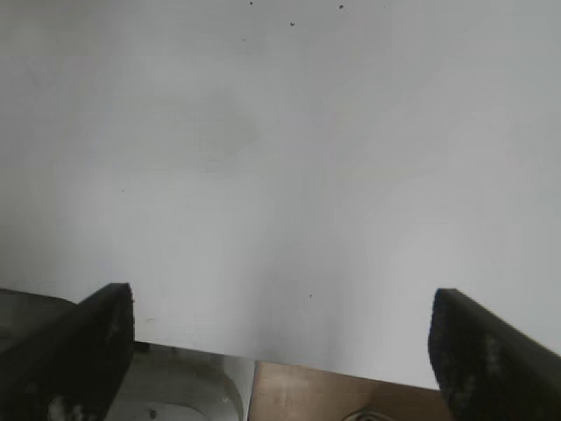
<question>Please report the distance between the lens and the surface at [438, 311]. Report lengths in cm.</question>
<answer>The depth is 12 cm.</answer>
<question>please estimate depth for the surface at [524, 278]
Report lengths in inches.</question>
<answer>The depth is 13 in.</answer>
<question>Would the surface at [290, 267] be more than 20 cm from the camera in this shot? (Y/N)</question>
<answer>Y</answer>
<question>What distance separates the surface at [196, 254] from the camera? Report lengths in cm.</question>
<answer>That's 35 cm.</answer>
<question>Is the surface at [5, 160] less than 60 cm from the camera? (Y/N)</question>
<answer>Y</answer>
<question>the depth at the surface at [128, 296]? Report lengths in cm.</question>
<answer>12 cm from the camera.</answer>
